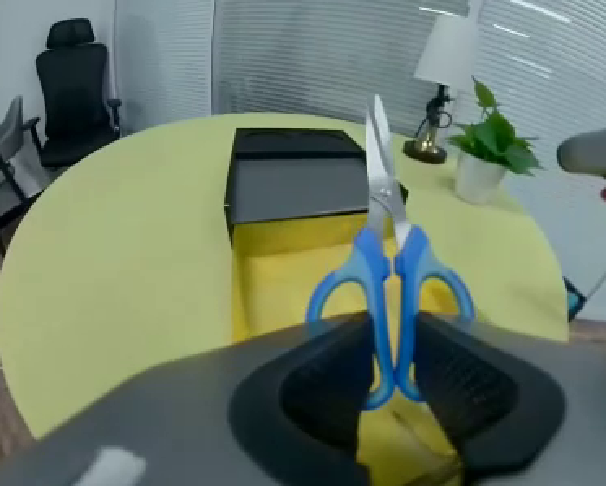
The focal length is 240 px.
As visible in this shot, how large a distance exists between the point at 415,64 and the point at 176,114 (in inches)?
51.92

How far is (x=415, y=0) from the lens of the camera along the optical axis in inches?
19.48

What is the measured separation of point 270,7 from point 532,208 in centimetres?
136.8

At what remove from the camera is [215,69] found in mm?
1021

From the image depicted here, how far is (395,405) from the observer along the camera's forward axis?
0.170 metres

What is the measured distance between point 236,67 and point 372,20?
25.61 inches

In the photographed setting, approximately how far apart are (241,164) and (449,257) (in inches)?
12.61

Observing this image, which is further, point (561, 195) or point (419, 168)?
point (561, 195)

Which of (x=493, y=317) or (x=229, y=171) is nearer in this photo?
(x=493, y=317)

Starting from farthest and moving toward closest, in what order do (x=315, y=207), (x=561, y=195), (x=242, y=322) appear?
1. (x=561, y=195)
2. (x=315, y=207)
3. (x=242, y=322)

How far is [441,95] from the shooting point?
18.79 inches

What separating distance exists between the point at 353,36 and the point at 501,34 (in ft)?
1.719

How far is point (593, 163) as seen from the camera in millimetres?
66

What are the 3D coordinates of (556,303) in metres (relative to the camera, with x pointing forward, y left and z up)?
(0.217, -0.321, -0.103)

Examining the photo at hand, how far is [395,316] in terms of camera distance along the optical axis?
0.233 meters

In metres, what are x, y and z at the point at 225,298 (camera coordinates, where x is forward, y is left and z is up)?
(0.258, 0.078, -0.056)

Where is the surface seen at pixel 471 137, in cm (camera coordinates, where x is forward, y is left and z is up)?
(33.8, -29.6, 18.5)

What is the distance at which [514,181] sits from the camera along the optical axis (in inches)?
26.71

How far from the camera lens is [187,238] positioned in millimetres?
322

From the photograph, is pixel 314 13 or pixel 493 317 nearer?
pixel 493 317

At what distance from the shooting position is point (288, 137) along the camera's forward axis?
16.07 inches

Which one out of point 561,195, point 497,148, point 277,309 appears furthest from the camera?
point 561,195

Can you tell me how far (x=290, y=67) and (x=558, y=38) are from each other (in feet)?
3.335
